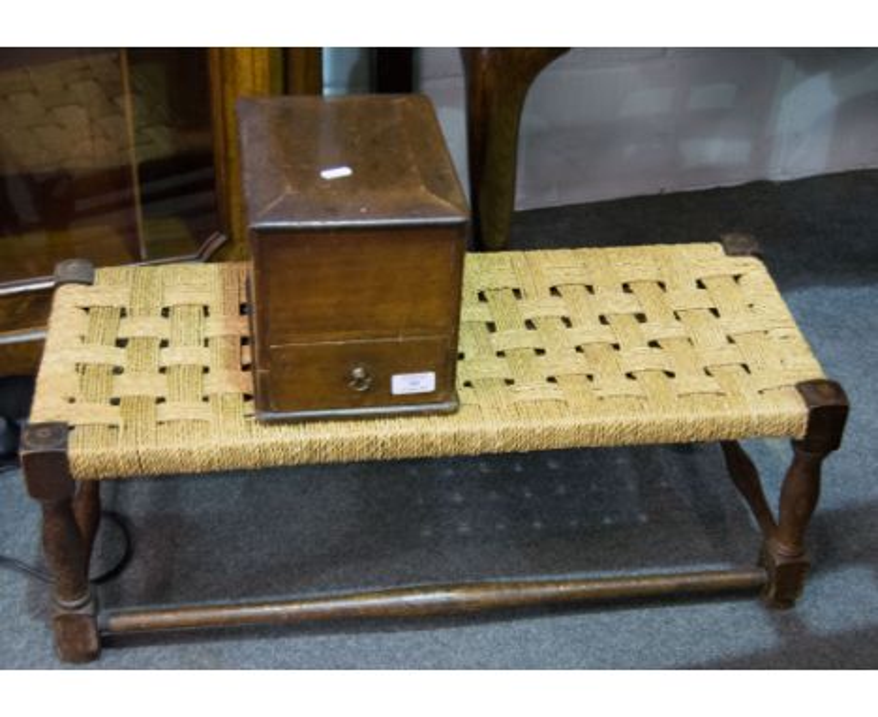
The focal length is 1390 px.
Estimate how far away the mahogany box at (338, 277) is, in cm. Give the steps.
Edges: (352, 95), (352, 415)
Actual size ~ 27.4 cm
Size in pixels = 415 - 95 = 320 px
Distance = focal length * actual size / size in pixels = 1390 * 27.4 / 320 = 119.0 cm
